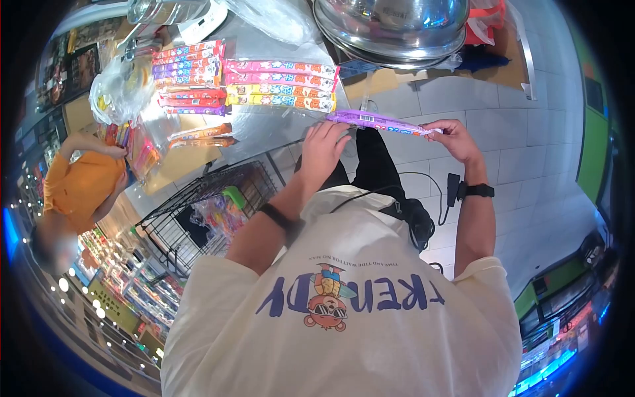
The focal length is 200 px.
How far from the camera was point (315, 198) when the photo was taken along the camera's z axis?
541 millimetres

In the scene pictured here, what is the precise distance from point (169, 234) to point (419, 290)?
1.287 meters

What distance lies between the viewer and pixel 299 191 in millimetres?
407

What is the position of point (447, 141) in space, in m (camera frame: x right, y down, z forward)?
(0.289, -0.130, 0.367)

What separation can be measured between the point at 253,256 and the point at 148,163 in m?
0.751

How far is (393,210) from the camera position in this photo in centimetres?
45.5

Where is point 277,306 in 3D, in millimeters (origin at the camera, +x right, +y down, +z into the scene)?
(-46, 129, 221)

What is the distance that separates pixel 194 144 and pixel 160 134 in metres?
0.202

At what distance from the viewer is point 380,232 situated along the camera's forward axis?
14.07 inches

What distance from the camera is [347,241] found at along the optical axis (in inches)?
12.54

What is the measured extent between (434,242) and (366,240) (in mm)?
1923

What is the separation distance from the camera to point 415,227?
18.02 inches

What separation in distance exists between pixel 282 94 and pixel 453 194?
441 mm

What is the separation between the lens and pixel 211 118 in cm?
51.1

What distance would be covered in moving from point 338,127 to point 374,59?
6.37 inches

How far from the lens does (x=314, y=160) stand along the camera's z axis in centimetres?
40.2

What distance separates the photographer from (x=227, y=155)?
572 millimetres

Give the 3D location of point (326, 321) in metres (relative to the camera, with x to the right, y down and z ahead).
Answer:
(0.011, 0.132, 0.195)
